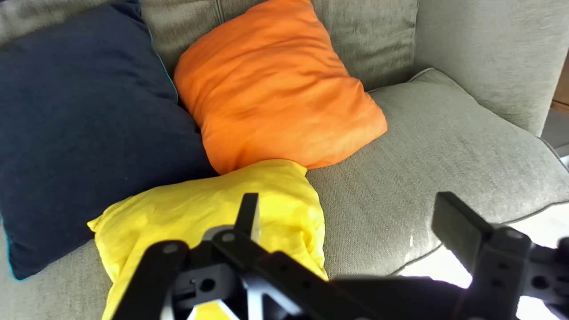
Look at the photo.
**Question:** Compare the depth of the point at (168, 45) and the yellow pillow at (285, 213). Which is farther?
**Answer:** point at (168, 45)

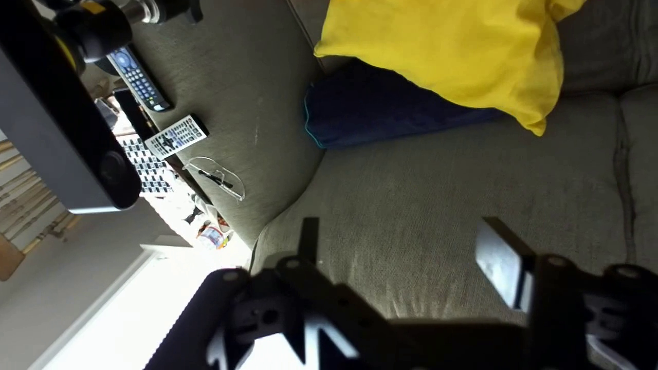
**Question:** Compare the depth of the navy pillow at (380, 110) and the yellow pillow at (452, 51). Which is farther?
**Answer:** navy pillow

